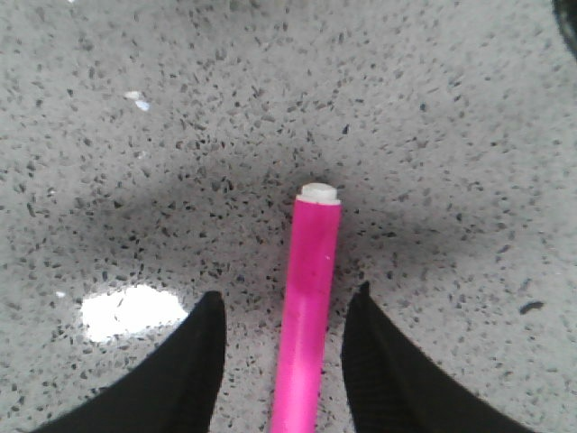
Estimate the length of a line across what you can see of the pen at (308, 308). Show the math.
Actual span: about 1.5 cm
Edge pixels: (284, 306), (328, 311)
Span in the image = sqrt((328 - 284)^2 + (311 - 306)^2) = 44 px
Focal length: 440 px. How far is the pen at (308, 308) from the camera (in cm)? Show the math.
Depth = focal length * actual span / span in the image = 440 * 1.5 / 44 = 15.0 cm
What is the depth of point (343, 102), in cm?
15.8
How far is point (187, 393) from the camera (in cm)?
7.3
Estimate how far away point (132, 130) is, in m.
0.151
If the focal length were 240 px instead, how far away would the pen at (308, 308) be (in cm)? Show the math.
Depth = focal length * actual span / span in the image = 240 * 1.5 / 44 = 8.2 cm
